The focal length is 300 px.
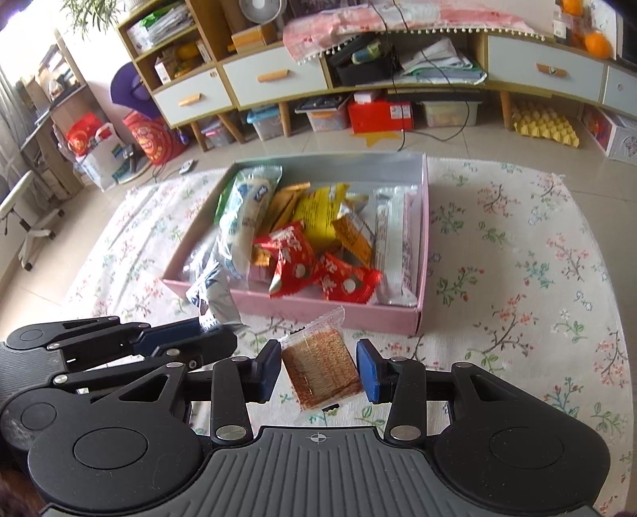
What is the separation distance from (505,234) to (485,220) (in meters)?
0.028

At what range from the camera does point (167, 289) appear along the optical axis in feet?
1.100

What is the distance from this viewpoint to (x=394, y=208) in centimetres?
28.2

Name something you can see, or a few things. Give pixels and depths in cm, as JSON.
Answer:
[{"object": "cracker pack", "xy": [320, 367], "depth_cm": 12.4}]

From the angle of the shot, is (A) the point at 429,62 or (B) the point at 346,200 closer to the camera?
(B) the point at 346,200

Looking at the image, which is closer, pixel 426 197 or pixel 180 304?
pixel 426 197

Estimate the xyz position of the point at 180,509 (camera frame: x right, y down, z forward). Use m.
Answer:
(-0.023, 0.039, 0.033)

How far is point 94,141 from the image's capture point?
1239mm

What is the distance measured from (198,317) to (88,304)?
1.127 ft

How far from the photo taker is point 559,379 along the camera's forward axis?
0.566ft

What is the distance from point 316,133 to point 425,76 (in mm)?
498

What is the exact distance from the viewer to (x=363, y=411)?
0.210 meters

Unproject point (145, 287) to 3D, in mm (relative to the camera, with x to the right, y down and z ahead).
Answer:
(-232, 18, 349)

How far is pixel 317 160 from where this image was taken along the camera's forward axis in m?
0.346

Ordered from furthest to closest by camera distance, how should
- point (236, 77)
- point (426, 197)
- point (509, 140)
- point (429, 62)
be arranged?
point (236, 77)
point (509, 140)
point (429, 62)
point (426, 197)

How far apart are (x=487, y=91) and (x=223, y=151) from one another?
1.155 m

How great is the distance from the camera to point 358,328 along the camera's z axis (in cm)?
24.7

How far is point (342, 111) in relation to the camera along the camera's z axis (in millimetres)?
993
